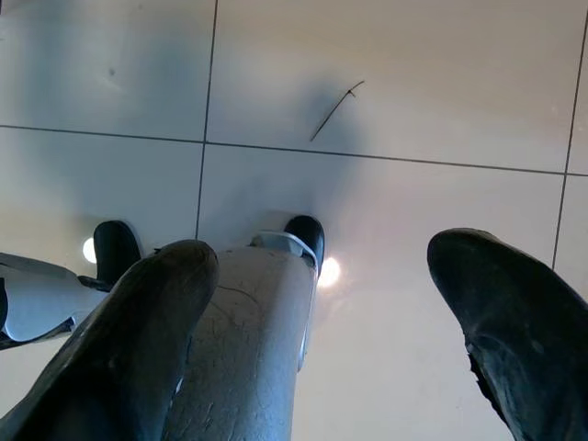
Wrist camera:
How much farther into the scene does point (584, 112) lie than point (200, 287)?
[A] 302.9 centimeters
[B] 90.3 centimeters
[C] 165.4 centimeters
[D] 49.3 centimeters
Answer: D
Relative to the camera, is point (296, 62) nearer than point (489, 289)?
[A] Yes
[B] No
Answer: B
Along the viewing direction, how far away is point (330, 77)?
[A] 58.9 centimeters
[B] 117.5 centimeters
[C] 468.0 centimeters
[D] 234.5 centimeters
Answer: A
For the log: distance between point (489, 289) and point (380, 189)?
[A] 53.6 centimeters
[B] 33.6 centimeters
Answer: A
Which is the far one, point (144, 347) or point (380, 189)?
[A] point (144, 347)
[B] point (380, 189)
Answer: B
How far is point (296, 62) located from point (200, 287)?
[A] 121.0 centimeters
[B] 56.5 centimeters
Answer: B
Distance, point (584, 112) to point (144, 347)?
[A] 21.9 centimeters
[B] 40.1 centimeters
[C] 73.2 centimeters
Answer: C
